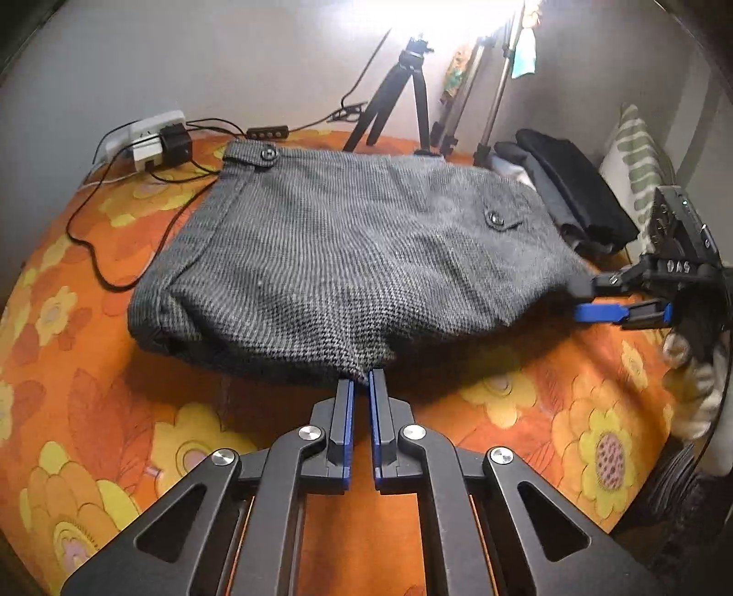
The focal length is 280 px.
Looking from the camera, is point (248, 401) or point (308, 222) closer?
point (248, 401)

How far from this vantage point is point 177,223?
22.8 centimetres

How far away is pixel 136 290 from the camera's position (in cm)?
13.1

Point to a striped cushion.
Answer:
(637, 161)

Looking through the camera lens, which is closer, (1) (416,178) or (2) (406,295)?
(2) (406,295)

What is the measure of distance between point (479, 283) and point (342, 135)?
0.40 meters

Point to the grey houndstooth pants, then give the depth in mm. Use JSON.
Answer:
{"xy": [339, 257], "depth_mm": 185}

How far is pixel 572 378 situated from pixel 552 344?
0.04m

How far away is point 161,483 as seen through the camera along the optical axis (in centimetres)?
10.1

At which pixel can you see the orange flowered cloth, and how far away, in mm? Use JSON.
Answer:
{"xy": [541, 404], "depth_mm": 171}

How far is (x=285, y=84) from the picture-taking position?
350 mm

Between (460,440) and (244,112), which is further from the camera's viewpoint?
(244,112)

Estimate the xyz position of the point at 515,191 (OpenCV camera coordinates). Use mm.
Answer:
(203, -146, 309)

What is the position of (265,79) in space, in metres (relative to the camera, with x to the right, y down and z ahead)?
(-0.154, -0.364, 0.332)

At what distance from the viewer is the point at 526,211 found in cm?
30.2

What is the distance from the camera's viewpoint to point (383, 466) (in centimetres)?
6.8

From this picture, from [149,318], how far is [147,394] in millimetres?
52

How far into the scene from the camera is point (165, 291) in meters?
0.13

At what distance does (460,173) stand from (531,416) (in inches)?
10.52

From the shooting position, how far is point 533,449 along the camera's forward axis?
147 mm
